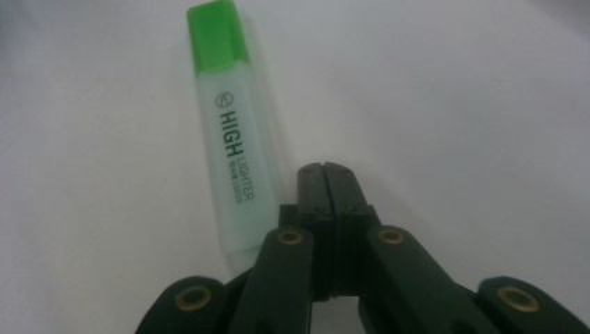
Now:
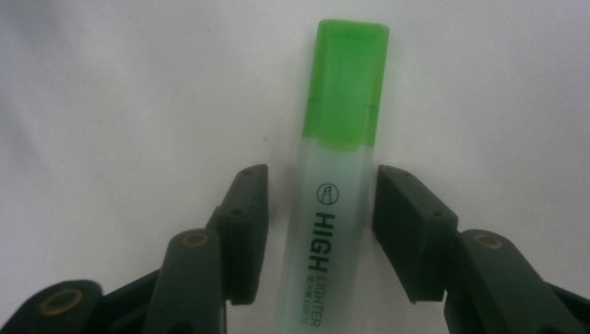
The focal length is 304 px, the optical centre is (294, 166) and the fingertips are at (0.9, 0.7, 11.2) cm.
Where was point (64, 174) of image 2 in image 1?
out of view
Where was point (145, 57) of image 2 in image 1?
[69, 55]
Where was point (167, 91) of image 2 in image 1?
[83, 75]
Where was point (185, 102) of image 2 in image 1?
[96, 80]
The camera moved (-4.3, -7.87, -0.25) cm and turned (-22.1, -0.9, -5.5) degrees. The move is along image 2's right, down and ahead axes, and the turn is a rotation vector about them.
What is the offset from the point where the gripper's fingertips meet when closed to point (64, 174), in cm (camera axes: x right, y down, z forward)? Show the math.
In image 1: out of view, so can't triangulate
Depth: about 12.7 cm
Right of the camera = (x - centre x) * depth / focal length = (64 - 294) * 12.7 / 304 = -9.6 cm
Down from the camera = (y - centre y) * depth / focal length = (174 - 166) * 12.7 / 304 = 0.3 cm
Offset = (right, down, depth) - fingertips = (-9.6, 0.3, 12.7) - (0.9, 0.7, 11.2) = (-10.5, -0.4, 1.5) cm
Between the fingers? no
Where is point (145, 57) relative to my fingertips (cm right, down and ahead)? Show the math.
In image 1: (69, 55)
Lens distortion: small
Corrected for the turn = (69, 55) rotated by (22.1, 0.9, 5.5) degrees = (35, -136)
Shift in y = -136 - 57 = -193 px
Pixels from centre = -136 - 166 = -302 px
Depth = (focal length * move down - pixels from centre * move ahead) / shift = (304 * (-7.87) - (-302) * (-0.25)) / (-193) = (-2392.48 - 75.5) / (-193) = -2467.98 / (-193) = 12.8 cm
Right of the camera = (x - centre x) * depth / focal length = (145 - 294) * 12.8 / 304 = -6.3 cm
Down from the camera = (y - centre y) * depth / focal length = (57 - 166) * 12.8 / 304 = -4.6 cm
Offset = (right, down, depth) - fingertips = (-6.3, -4.6, 12.8) - (0.9, 0.7, 11.2) = (-7.2, -5.3, 1.6) cm
Between the fingers? no
